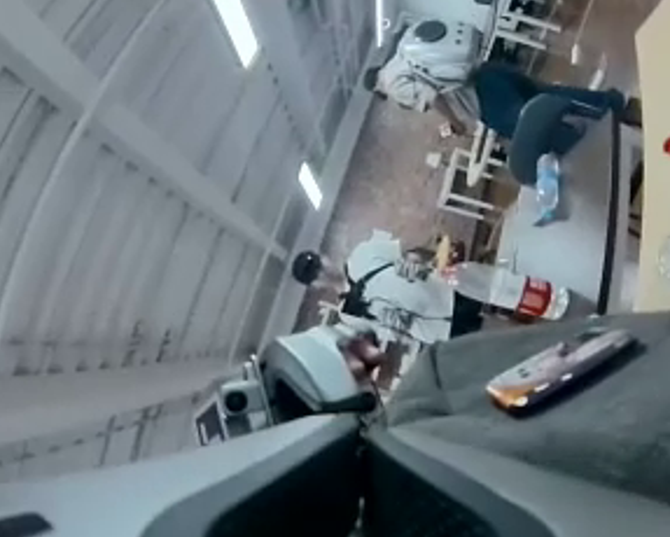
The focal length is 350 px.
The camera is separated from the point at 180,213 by 2.71 meters.
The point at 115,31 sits 1.55 meters from the camera.
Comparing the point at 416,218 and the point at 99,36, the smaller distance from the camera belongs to the point at 99,36.
